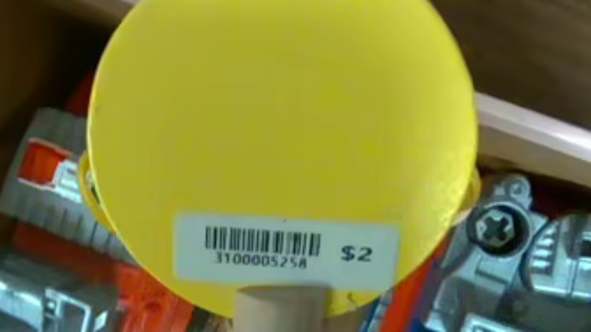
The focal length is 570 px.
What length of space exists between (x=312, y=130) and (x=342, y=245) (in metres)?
0.016

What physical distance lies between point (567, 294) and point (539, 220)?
1.8cm

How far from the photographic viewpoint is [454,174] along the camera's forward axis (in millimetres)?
78

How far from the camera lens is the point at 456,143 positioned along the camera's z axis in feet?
0.253

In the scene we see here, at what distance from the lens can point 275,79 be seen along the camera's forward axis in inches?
2.99

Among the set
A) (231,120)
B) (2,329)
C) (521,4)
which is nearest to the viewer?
(231,120)

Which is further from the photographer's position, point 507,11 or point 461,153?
point 507,11

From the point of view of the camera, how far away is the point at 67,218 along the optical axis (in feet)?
0.424

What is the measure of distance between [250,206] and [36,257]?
0.251 ft

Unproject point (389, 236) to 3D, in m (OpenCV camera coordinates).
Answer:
(0.013, 0.010, 0.079)

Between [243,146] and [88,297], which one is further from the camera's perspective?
[88,297]

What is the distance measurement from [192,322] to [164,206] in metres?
0.101

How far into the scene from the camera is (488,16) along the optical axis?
0.630ft

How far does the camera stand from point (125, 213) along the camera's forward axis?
3.05 inches

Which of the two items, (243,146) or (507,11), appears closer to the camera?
(243,146)

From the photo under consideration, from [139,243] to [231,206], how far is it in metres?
0.014

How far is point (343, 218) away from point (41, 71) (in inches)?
4.37

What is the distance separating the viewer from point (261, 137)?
77mm

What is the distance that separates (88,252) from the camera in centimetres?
13.2

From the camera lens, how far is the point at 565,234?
129 millimetres

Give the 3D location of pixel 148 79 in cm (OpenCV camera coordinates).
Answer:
(-2.0, -1.1, 7.5)

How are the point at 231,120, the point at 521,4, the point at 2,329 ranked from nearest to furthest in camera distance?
the point at 231,120 → the point at 2,329 → the point at 521,4

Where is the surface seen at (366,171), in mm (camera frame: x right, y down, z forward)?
(9, 1, 77)
